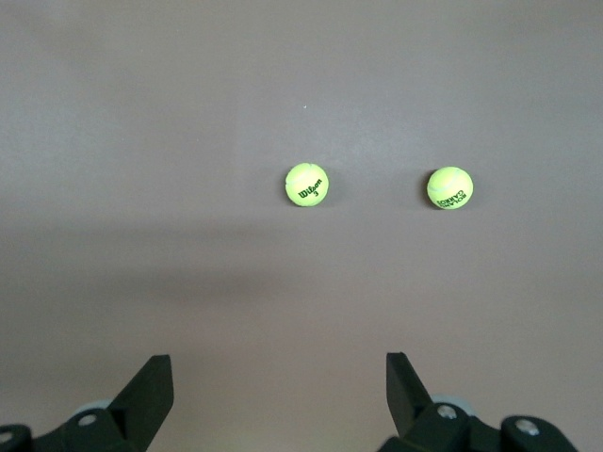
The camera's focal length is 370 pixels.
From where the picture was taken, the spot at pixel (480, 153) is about 60.9 centimeters away.
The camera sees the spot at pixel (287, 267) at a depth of 62.7 centimeters.
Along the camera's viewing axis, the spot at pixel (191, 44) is 57.0 centimeters out.
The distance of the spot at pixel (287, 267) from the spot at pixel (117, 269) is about 29.0 centimeters.
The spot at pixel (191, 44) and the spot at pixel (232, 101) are 10.6 centimeters apart.
